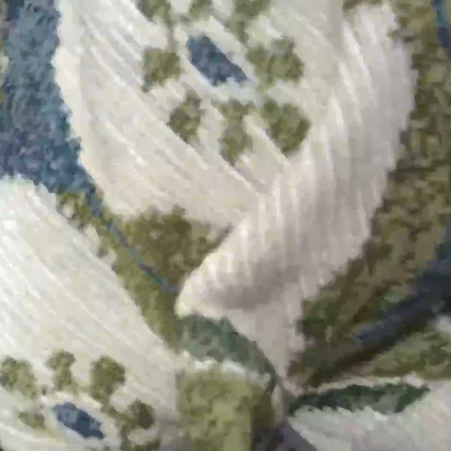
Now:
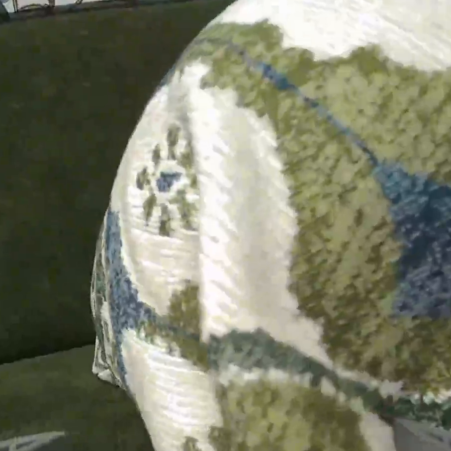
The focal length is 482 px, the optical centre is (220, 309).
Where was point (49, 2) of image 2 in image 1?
out of view
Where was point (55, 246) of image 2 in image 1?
out of view
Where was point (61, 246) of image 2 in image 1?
out of view
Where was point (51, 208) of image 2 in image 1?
out of view
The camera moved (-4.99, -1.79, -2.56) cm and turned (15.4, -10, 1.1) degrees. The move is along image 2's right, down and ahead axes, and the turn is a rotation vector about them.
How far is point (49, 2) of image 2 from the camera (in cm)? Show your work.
Match in image 1: out of view, so can't triangulate
Estimated depth ≈ 85.2 cm
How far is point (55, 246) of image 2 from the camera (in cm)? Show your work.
Match in image 1: out of view, so can't triangulate
Estimated depth ≈ 54.0 cm
